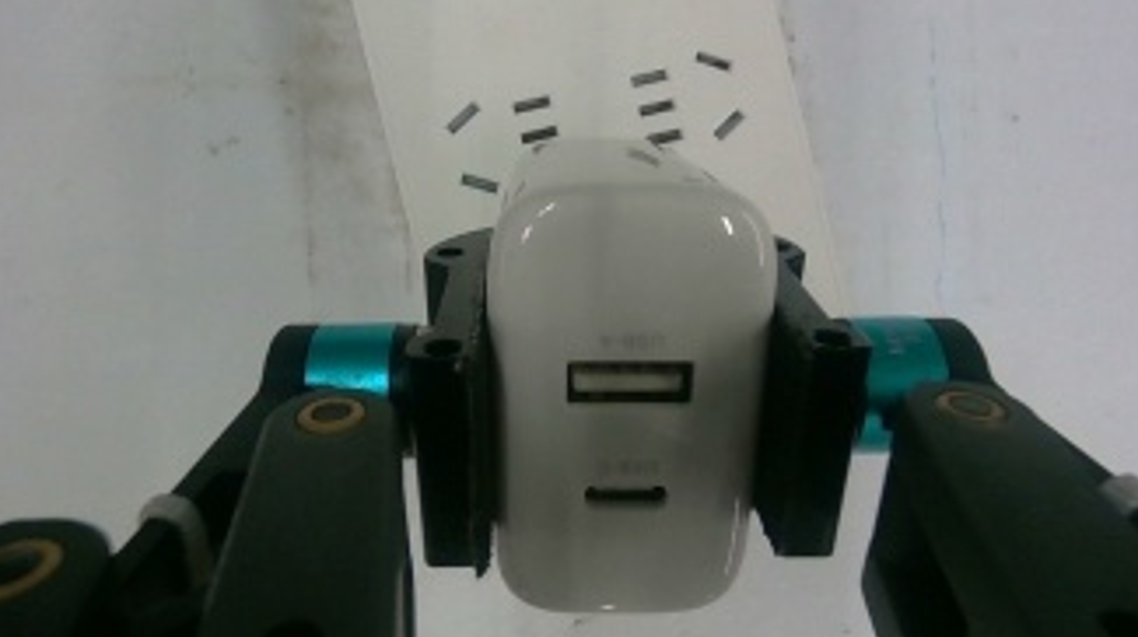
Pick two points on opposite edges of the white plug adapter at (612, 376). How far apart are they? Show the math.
Physical span ≈ 3.2 cm
Endpoints: (498, 376), (761, 376)
Span in pixels = 761 − 498 = 263 px
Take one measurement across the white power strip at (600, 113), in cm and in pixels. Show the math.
Physical span ≈ 8.6 cm
Endpoints: (383, 113), (796, 113)
Span in pixels = 796 − 383 = 413 px
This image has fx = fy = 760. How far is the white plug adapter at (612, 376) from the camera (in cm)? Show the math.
Depth = focal length × physical span / span in pixels = 760 × 3.2 / 263 = 9.2 cm
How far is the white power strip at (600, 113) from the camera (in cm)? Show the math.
Depth = focal length × physical span / span in pixels = 760 × 8.6 / 413 = 15.8 cm
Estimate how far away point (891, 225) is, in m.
0.19
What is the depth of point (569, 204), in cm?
8.6
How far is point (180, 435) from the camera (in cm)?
17.8
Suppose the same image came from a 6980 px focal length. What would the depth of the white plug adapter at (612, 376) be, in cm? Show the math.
Depth = focal length × physical span / span in pixels = 6980 × 3.2 / 263 = 84.9 cm
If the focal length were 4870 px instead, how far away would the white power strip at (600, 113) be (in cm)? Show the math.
Depth = focal length × physical span / span in pixels = 4870 × 8.6 / 413 = 101.4 cm
